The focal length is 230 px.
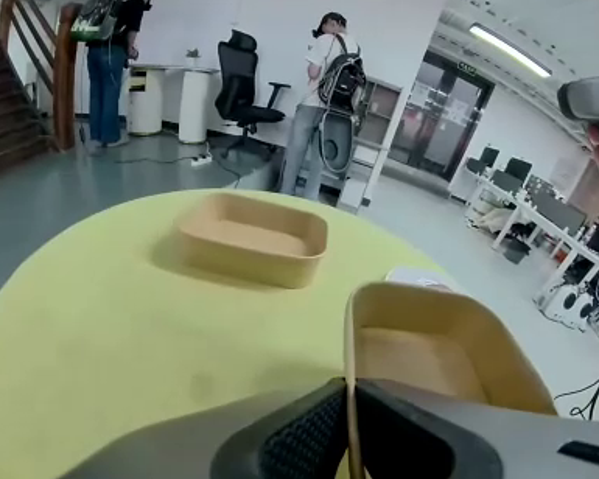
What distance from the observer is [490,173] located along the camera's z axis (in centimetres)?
292.6

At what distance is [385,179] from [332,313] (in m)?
4.154

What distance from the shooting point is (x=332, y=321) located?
0.221 meters

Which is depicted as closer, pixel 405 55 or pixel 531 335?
pixel 531 335

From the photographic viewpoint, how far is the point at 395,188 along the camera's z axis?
3.586 metres

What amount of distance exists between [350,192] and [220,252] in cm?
211.9

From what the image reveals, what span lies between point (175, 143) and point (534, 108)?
621.0cm

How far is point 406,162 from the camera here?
4555 mm

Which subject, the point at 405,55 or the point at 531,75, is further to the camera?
the point at 531,75

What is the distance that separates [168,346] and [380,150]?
2192 millimetres

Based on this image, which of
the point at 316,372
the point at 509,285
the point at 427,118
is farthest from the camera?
the point at 427,118

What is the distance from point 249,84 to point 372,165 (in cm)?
147.3

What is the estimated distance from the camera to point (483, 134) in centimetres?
367.4

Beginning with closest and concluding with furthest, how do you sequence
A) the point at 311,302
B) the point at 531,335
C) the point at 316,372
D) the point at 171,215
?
the point at 316,372
the point at 311,302
the point at 171,215
the point at 531,335

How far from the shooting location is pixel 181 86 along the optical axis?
8.038 feet

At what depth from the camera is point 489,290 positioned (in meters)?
1.616

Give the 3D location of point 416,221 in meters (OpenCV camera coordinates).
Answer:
(1.380, -0.237, 2.578)

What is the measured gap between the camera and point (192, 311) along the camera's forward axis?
205 millimetres

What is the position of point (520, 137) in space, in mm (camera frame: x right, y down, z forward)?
(4419, -2308, 3385)

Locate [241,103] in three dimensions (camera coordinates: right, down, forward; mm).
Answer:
(-622, -1382, 2290)

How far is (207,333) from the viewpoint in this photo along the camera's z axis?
18.8cm

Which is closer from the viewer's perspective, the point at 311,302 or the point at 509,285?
the point at 311,302

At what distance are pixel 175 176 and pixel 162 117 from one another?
180.7 centimetres
